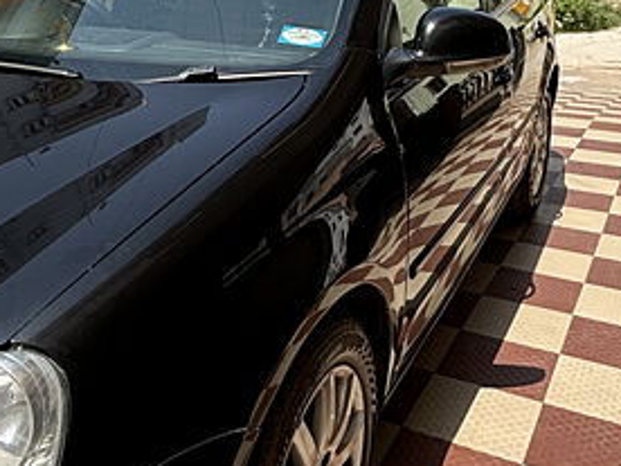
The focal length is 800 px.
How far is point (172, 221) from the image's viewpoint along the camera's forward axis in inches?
45.1

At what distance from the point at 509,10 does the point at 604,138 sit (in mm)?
2704

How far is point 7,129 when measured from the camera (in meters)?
1.41

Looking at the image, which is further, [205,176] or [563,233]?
[563,233]

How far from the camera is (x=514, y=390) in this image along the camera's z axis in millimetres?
2556

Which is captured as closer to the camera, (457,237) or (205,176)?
(205,176)

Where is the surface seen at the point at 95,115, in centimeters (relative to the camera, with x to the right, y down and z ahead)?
(-41, -22, 147)

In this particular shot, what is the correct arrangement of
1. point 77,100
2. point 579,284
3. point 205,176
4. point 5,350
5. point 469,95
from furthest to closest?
point 579,284, point 469,95, point 77,100, point 205,176, point 5,350

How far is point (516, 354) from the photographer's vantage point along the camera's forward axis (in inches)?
109

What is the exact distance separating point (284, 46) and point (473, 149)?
0.79 metres

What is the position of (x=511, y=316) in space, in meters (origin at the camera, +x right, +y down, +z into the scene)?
(0.71, 0.29, 3.00)

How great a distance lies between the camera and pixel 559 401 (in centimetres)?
250

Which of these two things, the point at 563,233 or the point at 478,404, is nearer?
the point at 478,404

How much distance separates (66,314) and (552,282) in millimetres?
2624

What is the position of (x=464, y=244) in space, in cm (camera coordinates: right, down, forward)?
(45, 3, 247)

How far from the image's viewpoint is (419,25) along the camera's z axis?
6.17 feet

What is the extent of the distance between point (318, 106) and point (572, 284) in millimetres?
2067

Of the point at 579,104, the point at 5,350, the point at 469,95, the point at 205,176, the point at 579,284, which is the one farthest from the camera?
the point at 579,104

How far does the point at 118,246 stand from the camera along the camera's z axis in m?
1.08

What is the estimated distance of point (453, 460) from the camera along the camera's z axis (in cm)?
222

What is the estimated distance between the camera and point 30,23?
198 cm

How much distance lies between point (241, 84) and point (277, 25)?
0.91ft

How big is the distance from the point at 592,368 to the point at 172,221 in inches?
76.7
